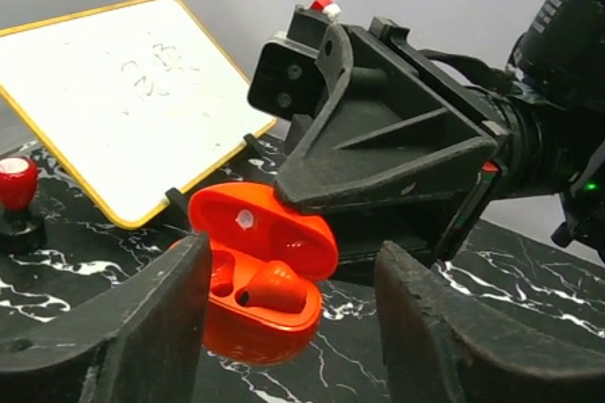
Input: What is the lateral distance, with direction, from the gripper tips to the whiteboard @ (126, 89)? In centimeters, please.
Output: 17.0 cm left
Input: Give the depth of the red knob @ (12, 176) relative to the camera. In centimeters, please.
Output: 40.6 cm
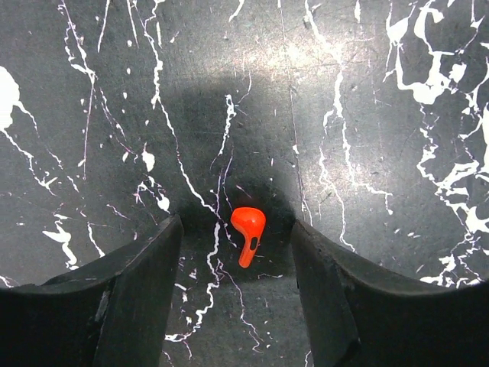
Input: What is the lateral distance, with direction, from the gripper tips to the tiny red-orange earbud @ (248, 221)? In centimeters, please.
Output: 0.6 cm right
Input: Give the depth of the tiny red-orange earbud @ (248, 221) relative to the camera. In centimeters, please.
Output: 14.3 cm
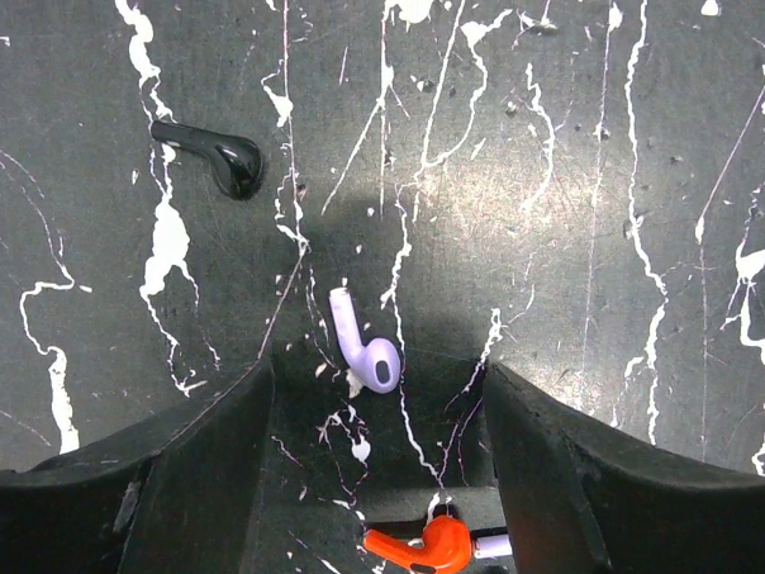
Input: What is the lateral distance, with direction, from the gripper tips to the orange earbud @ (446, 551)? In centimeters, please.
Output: 2.1 cm right
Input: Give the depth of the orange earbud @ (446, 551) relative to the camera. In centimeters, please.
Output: 14.8 cm
